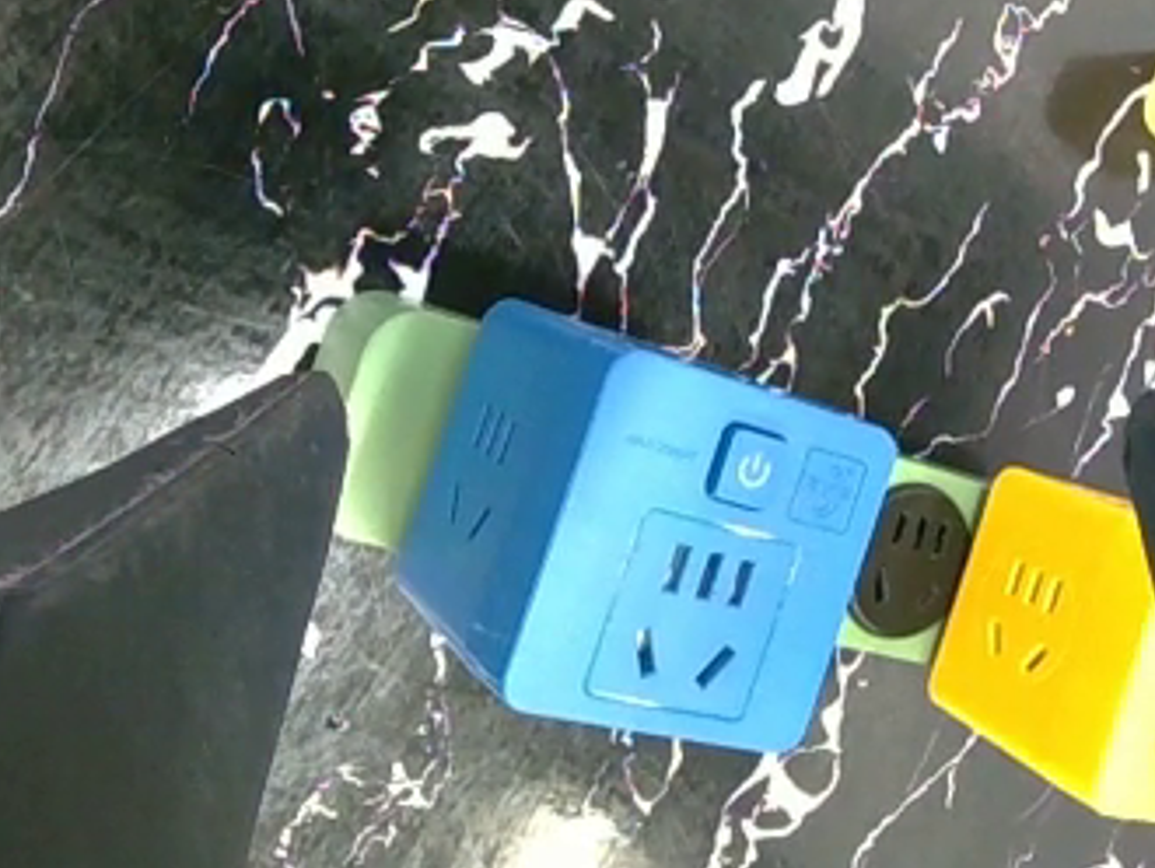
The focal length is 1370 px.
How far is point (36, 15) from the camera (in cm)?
24.7
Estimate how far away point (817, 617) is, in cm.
23.4
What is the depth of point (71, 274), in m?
0.25
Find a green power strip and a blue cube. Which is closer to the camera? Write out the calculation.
Green power strip: at (393, 355), depth ≈ 26.2 cm
Blue cube: at (645, 526), depth ≈ 21.5 cm
Compare the depths: 21.5 < 26.2
Closer to the camera: blue cube
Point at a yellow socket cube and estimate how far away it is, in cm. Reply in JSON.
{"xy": [1055, 666], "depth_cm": 29.2}
